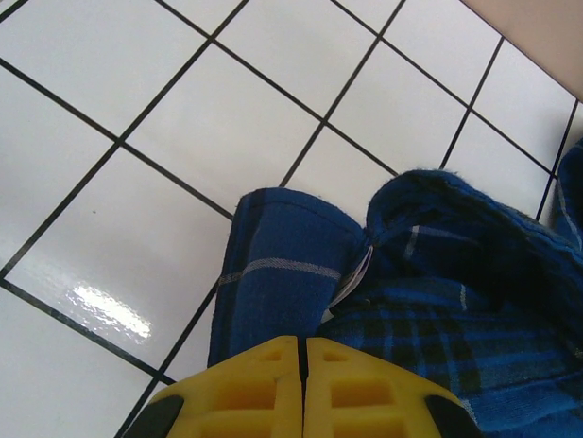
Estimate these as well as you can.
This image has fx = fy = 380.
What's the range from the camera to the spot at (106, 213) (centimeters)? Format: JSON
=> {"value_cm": 21.9}
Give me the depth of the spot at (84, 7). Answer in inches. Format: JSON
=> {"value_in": 9.5}
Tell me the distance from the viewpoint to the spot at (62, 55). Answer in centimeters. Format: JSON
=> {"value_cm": 23.1}
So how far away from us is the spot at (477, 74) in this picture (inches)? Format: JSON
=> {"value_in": 13.2}
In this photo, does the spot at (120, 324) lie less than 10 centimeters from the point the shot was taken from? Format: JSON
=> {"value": false}
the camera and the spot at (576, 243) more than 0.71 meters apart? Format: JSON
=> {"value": false}
